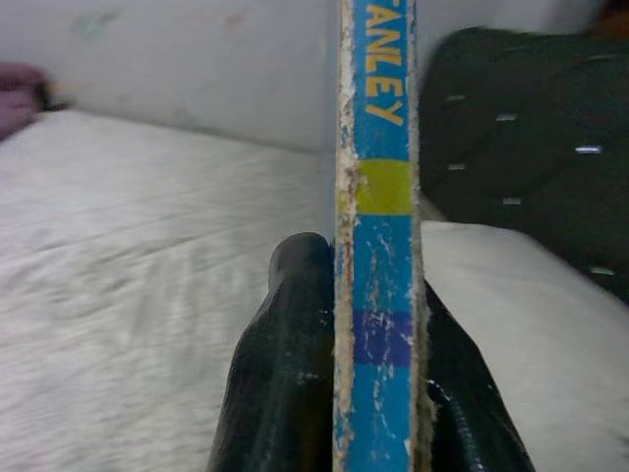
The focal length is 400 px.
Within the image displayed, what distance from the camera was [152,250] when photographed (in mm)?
762

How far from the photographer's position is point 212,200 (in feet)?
3.274

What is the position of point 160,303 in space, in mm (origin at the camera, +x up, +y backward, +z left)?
(-109, -642, 254)

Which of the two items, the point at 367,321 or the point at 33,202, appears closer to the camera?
the point at 367,321

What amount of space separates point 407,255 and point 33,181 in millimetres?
1055

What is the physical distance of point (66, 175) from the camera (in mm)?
932

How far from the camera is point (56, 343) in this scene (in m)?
0.530

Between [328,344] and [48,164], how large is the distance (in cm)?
112.2

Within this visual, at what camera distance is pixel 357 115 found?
64 mm

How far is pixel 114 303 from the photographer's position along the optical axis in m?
0.619

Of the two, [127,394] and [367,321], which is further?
[127,394]

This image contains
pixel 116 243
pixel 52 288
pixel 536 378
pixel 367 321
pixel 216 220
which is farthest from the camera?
pixel 216 220

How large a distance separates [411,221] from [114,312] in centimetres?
64.1

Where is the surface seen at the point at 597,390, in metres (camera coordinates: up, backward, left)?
(-0.194, -0.499, -0.348)

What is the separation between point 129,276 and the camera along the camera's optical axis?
679 mm

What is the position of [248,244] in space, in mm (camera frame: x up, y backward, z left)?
(-20, -866, 153)

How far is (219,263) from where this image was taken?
77.8cm

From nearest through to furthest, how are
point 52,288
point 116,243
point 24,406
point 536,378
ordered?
point 24,406, point 536,378, point 52,288, point 116,243

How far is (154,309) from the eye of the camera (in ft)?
2.054

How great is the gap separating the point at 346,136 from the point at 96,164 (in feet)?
3.686

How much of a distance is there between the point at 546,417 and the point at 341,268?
557mm

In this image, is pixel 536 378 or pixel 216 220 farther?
pixel 216 220

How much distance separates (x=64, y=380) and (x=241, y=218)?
1.731ft
